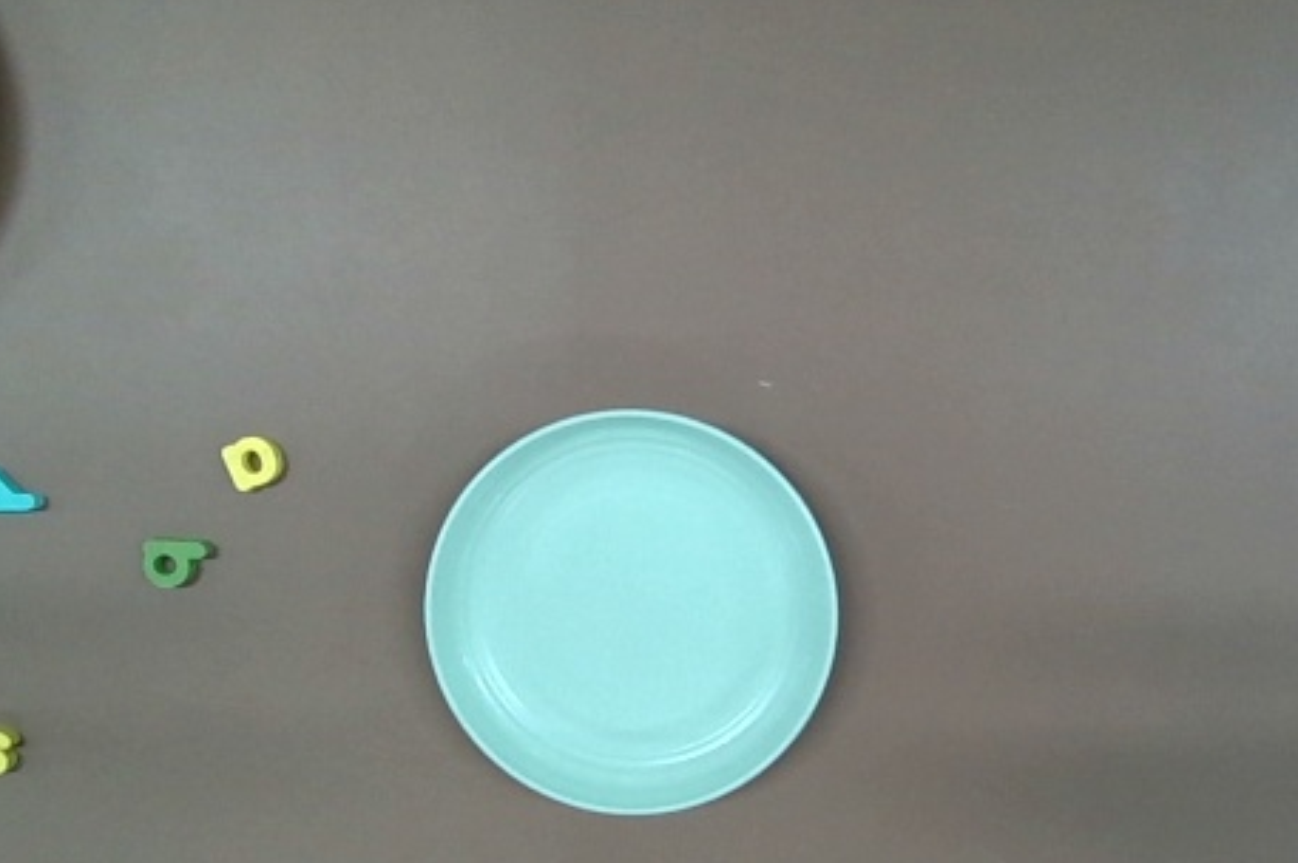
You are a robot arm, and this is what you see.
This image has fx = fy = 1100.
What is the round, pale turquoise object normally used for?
It is normally used for serving or holding food.
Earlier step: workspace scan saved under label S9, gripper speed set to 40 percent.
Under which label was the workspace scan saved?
Label S9
How much is the width of the green plate at 631,611? Give it in m.
~0.200 metres.
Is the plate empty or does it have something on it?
The plate is empty.
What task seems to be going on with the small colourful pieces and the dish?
Possibly putting toy letters on a plate
